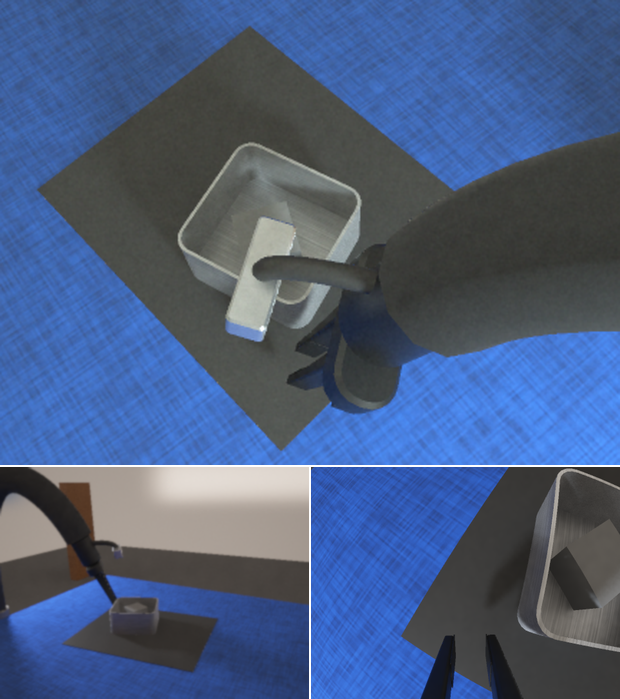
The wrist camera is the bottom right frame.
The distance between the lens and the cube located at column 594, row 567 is 12.3 cm.
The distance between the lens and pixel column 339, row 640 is 17.9 cm.
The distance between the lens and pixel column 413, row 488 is 19.8 cm.
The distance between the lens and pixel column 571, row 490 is 14.6 cm.
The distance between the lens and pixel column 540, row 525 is 15.7 cm.
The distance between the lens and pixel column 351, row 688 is 17.0 cm.
